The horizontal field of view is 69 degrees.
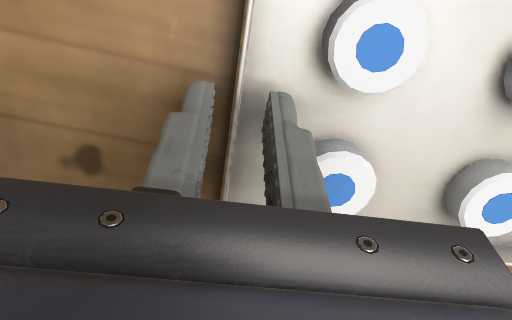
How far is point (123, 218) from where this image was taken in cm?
7.0

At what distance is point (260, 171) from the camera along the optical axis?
198mm

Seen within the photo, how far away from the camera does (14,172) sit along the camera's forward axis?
7.74 inches

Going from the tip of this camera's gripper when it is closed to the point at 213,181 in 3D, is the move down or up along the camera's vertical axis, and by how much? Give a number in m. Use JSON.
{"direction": "down", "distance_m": 0.035}

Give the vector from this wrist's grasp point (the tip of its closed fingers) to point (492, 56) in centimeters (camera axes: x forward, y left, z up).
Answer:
(1.0, -11.7, 2.5)

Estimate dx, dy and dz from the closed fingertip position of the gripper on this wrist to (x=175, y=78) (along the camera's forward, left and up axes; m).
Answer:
(0.013, 0.031, 0.015)

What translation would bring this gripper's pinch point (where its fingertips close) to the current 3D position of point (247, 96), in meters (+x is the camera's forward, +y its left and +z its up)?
(0.015, -0.003, 0.007)

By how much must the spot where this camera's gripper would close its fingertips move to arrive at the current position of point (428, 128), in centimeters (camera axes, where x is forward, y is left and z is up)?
(2.7, -9.5, -0.7)

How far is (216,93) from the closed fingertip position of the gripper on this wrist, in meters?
0.023

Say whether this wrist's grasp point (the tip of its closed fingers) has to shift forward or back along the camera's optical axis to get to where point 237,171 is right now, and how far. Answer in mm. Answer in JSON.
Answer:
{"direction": "forward", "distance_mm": 35}

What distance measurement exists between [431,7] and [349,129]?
6.4 centimetres

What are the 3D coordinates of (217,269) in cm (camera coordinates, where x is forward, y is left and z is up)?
(6.4, 0.7, -1.9)

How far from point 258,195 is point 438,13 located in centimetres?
12.3

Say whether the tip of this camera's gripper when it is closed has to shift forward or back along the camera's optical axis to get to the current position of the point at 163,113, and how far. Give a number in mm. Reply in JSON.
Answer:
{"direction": "forward", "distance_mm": 21}

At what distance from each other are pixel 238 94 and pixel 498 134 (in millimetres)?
138

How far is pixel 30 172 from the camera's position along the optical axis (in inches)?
7.75

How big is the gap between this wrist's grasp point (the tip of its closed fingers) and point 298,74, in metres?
0.034

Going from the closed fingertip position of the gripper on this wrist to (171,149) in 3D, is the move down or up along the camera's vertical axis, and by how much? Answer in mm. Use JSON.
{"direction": "down", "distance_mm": 20}

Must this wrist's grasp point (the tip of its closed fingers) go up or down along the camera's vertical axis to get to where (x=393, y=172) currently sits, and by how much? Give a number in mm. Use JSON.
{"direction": "down", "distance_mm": 30}

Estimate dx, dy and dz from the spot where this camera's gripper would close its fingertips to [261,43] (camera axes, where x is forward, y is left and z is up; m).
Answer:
(0.003, -0.010, 0.029)
